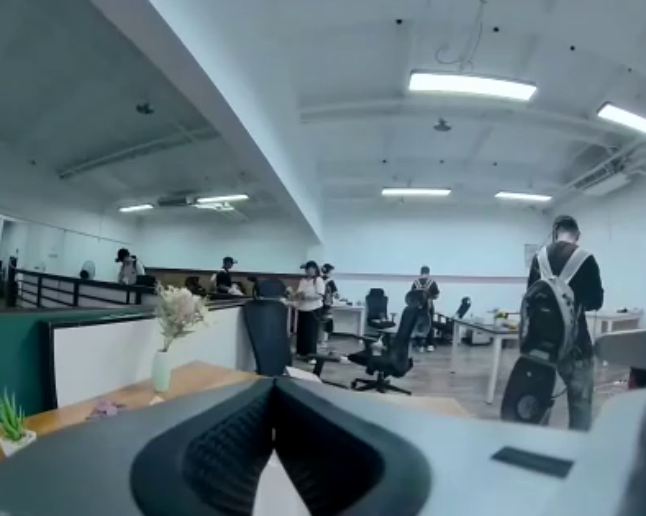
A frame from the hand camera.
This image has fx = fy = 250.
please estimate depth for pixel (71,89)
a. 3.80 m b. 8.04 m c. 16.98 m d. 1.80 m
d. 1.80 m
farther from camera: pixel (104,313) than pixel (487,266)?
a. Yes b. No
b. No
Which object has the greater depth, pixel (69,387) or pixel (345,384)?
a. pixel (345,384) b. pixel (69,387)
a. pixel (345,384)
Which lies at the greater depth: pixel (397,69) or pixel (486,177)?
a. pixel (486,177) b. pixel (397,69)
a. pixel (486,177)
